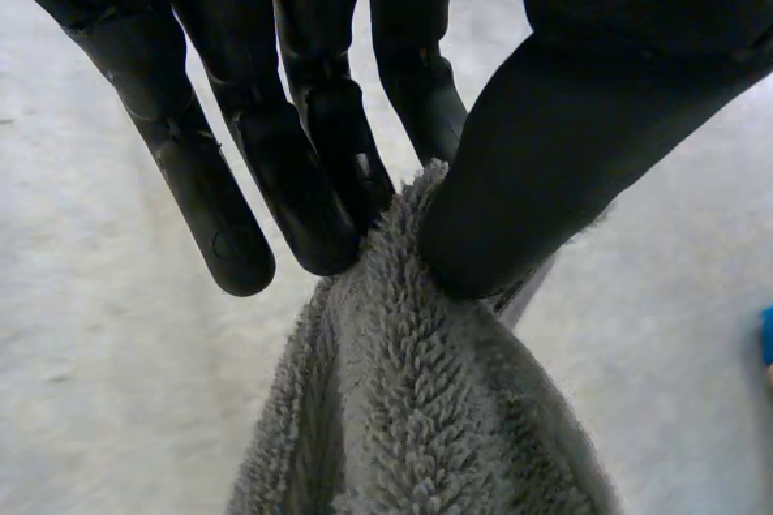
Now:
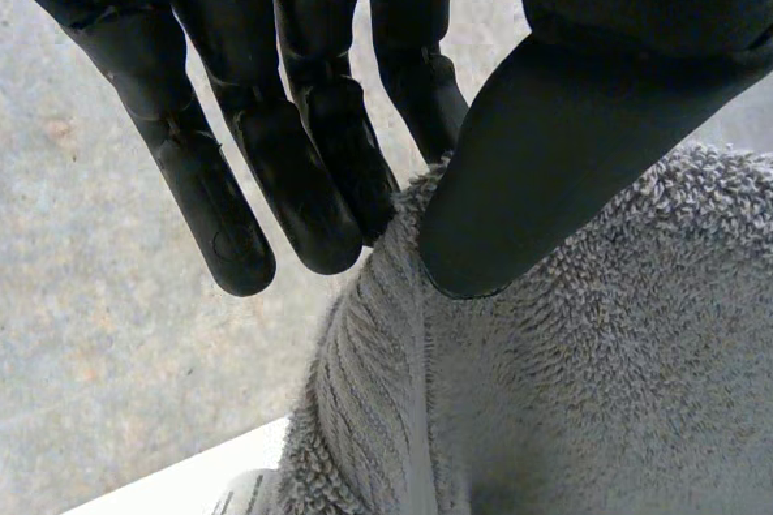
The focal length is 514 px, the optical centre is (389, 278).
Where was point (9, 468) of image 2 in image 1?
out of view
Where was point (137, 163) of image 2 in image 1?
out of view
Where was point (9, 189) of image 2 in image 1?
out of view
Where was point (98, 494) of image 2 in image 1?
out of view
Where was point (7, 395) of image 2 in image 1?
out of view
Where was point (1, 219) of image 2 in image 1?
out of view
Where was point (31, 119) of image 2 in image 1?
out of view
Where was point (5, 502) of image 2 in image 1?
out of view
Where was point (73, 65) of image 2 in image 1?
out of view
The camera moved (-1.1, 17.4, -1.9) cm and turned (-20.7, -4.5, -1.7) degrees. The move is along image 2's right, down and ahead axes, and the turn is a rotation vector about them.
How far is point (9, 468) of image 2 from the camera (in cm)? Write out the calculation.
In image 1: out of view, so can't triangulate
Depth by eye ~ 55.1 cm
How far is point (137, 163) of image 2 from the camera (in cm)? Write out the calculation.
In image 1: out of view, so can't triangulate
Depth by eye ~ 58.4 cm
